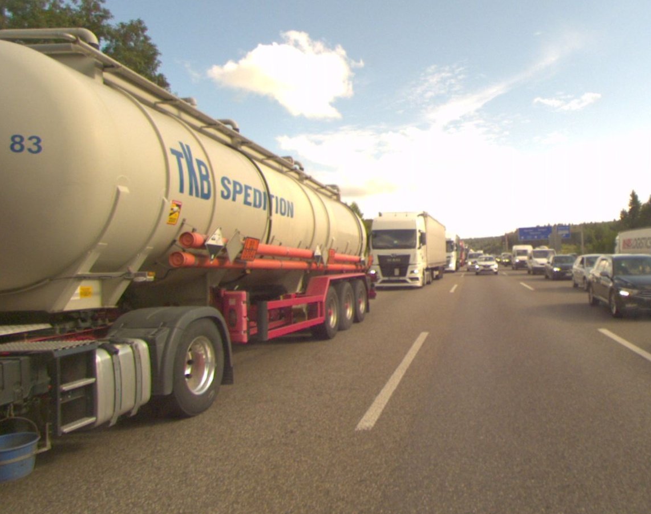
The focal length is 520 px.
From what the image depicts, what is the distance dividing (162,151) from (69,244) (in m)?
1.50

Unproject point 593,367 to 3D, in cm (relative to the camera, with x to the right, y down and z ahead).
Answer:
(388, 162, 677)

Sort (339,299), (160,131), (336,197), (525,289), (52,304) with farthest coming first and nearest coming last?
(525,289), (336,197), (339,299), (160,131), (52,304)

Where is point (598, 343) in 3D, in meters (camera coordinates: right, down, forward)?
(4.92, 1.57, 8.41)

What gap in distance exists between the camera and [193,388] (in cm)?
615

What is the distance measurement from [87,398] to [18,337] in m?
1.18

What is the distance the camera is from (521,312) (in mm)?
13893

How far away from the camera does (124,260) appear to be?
5.51 meters

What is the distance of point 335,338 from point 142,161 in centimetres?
600

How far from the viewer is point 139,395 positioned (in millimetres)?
5061

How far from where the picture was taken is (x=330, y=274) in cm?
1097

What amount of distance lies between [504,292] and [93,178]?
18.5 meters

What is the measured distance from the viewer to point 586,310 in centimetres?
1329

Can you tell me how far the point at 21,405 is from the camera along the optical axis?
417cm

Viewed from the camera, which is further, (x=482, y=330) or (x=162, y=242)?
(x=482, y=330)

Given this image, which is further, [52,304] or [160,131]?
[160,131]

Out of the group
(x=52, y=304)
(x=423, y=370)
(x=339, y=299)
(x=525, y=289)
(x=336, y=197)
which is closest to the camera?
(x=52, y=304)

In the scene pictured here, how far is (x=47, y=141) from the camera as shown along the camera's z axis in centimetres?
477

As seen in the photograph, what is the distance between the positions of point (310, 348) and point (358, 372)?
8.10 feet

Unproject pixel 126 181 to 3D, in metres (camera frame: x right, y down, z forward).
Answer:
(-1.61, -0.66, 5.23)

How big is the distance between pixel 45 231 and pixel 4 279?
0.48m

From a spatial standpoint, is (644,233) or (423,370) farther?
(644,233)

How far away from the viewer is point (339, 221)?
12.1m
